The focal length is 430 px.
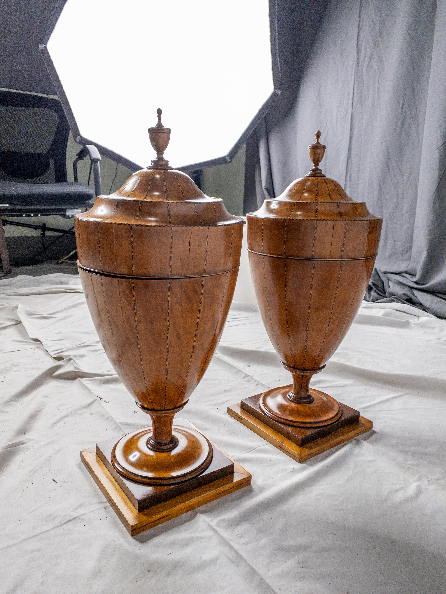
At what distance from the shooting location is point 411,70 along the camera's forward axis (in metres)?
1.84

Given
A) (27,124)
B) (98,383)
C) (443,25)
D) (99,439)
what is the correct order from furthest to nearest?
(27,124) > (443,25) > (98,383) > (99,439)

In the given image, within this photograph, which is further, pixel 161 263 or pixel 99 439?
pixel 99 439

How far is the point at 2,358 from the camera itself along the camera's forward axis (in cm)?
130

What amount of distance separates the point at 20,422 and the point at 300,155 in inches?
83.5

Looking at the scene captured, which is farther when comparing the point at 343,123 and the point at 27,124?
the point at 27,124

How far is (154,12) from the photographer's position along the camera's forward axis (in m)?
1.90

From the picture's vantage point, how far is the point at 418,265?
194 centimetres

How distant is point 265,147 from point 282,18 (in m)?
0.71

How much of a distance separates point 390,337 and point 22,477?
126 cm

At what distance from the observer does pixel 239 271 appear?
1739 mm

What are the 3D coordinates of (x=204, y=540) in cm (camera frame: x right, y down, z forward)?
(-3, 36, 64)

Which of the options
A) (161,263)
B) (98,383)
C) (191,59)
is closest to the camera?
(161,263)

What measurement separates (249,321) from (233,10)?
4.90 feet

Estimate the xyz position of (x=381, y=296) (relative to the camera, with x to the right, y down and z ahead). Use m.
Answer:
(0.76, 0.00, 2.07)

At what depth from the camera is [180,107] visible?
7.26 ft

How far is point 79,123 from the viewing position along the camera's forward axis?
2.26 metres

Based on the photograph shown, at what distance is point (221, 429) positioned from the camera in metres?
0.96

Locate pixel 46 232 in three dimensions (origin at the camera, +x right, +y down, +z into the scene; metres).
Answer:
(-1.38, -0.50, 3.39)

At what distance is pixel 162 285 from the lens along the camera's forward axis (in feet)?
1.89

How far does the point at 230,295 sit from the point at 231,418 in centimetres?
43

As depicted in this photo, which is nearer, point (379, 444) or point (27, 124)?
point (379, 444)

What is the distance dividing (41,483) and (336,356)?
92cm
